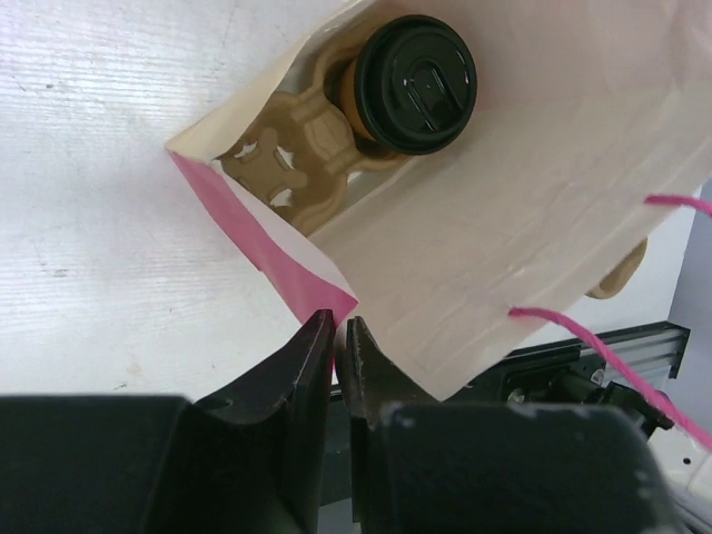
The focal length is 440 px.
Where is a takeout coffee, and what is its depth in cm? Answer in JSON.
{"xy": [414, 69], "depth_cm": 27.7}
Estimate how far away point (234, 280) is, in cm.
38.2
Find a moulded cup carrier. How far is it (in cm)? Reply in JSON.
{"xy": [290, 149], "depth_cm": 32.6}
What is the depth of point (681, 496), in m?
0.425
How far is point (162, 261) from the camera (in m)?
0.353
